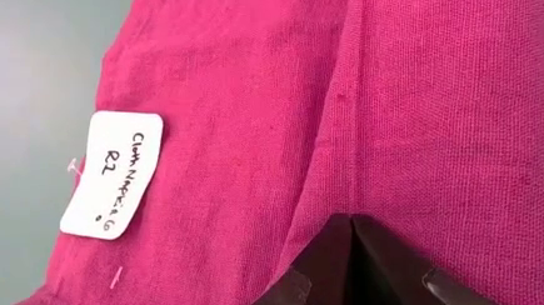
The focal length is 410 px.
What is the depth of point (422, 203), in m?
0.110
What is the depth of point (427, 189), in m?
0.110
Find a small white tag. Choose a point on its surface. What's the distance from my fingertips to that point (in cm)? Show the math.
Where the fingertips would meet: at (351, 237), depth ~ 11.0 cm
Small white tag: at (111, 173), depth ~ 16.2 cm
Ahead = object depth - fingertip depth = 16.2 - 11.0 = 5.2 cm
Right of the fingertips ~ -9.1 cm
Down from the fingertips ~ -1.6 cm
Distance = sqrt(ahead**2 + right**2 + down**2) = sqrt(5.2**2 + (-9.1)**2 + (-1.6)**2) = 10.6 cm
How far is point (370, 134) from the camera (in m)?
0.123
